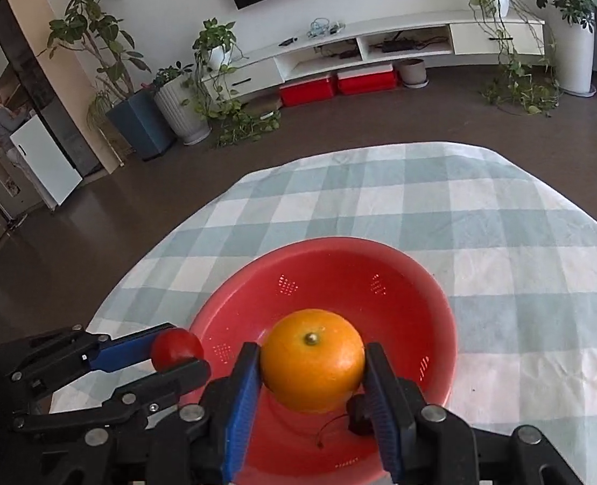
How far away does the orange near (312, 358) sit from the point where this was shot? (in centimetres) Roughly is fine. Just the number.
10

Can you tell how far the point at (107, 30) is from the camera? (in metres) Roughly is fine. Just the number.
1.70

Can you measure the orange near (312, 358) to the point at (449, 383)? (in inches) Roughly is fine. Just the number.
4

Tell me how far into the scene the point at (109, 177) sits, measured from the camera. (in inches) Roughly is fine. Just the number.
105

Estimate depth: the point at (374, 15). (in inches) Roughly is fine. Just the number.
65

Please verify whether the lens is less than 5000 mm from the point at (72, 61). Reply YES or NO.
YES.

